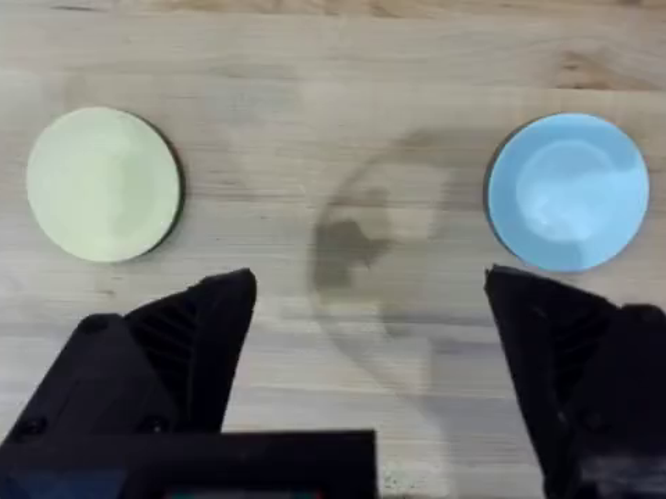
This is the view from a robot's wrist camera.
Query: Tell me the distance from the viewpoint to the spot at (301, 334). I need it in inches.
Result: 15.6 in
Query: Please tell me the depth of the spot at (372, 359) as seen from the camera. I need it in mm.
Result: 395 mm
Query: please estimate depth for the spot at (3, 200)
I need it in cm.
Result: 40.4 cm
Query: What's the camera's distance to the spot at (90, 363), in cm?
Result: 13.5 cm
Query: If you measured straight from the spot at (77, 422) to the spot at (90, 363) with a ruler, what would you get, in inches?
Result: 0.8 in
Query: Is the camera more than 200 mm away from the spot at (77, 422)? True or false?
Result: false
